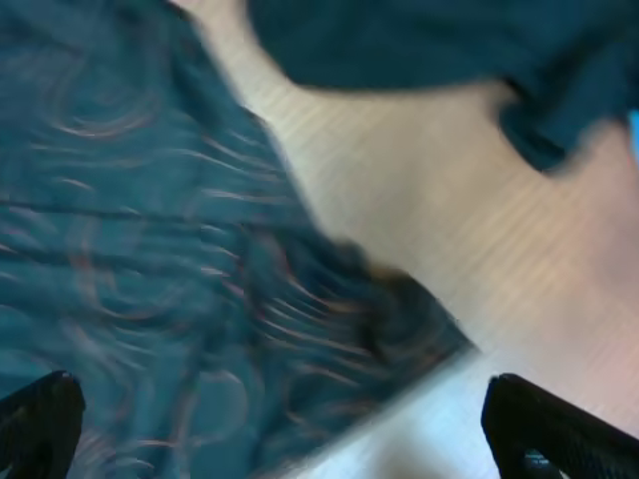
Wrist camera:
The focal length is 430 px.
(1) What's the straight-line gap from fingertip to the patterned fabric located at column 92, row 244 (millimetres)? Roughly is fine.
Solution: 254
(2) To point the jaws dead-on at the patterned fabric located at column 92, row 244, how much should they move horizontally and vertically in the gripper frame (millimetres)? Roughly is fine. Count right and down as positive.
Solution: [-137, 61]
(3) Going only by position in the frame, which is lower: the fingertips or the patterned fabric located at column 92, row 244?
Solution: the fingertips
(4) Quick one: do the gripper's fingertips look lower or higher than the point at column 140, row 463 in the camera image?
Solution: higher
